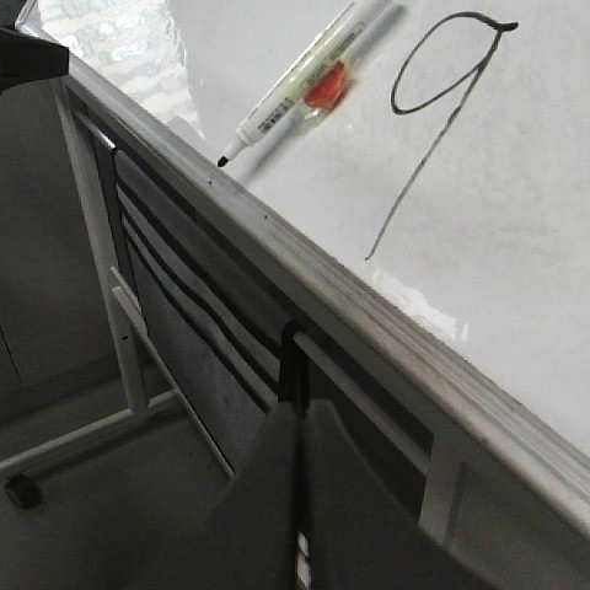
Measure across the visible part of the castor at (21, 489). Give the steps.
Physical span ≈ 7.8 cm
Endpoints: (12, 476), (33, 508)
Span in pixels = √((33 - 12)² + (508 - 476)²) = 38 px
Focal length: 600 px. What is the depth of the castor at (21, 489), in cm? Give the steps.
Depth = focal length × physical span / span in pixels = 600 × 7.8 / 38 = 123.2 cm
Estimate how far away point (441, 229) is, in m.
0.27
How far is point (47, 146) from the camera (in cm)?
101.4
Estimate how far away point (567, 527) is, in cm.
19.9
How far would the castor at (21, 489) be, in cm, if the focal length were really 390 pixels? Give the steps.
Depth = focal length × physical span / span in pixels = 390 × 7.8 / 38 = 80.1 cm
